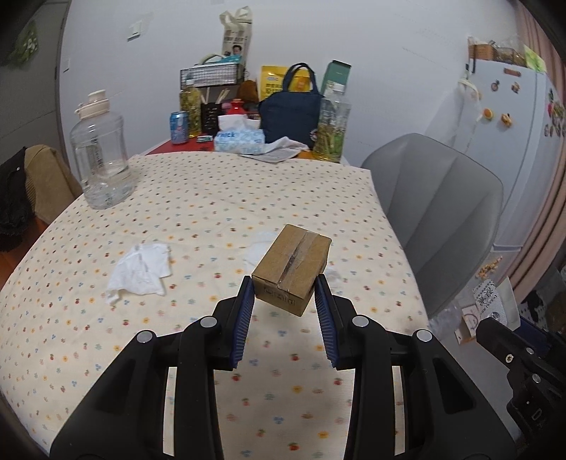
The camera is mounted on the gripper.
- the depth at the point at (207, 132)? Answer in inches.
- 30.9 in
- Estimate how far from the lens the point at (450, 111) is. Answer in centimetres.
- 76.3 cm
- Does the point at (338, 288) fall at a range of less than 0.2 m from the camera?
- No
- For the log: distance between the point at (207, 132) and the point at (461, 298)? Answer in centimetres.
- 149.9 cm
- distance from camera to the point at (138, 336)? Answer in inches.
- 2.4 in
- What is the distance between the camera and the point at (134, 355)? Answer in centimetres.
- 5.2 cm
